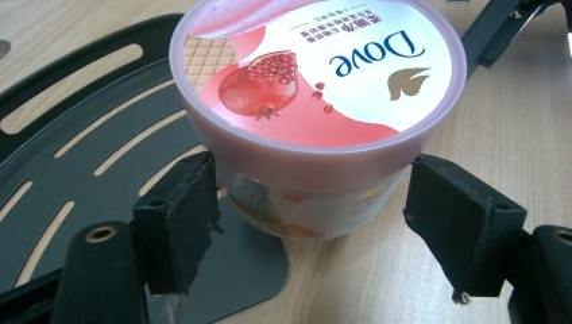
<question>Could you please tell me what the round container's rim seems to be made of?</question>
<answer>It looks like plastic.</answer>
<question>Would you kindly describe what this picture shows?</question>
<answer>A pink-lidded Dove tub with a pomegranate on its label sits between the black jaws of a gripper, above a light wood-grain surface with a dark slotted item beside it.</answer>
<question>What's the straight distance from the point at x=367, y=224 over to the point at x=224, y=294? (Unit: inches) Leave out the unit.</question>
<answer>3.5</answer>
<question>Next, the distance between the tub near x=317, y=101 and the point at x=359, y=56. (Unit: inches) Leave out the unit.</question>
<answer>0.8</answer>
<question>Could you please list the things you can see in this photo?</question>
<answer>There is a Dove tub, black gripper jaws, a dark slotted mat or rack, and a wood-grain surface.</answer>
